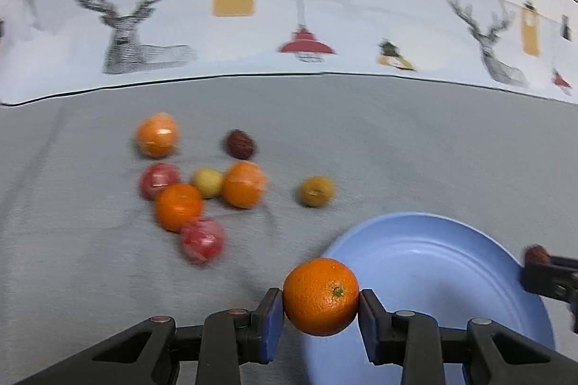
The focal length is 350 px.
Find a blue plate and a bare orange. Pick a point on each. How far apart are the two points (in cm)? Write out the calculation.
Blue plate: at (421, 262), depth ≈ 27.3 cm
Bare orange: at (245, 183), depth ≈ 26.9 cm
Difference across the image ≈ 15.3 cm
Depth difference = 27.3 - 26.9 = 0.4 cm
Total distance = sqrt(difference across the image^2 + depth difference^2) = sqrt(15.3^2 + 0.4^2) = 15.3 cm
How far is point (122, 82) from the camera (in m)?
0.353
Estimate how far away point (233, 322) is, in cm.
9.7
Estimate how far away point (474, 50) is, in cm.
56.8
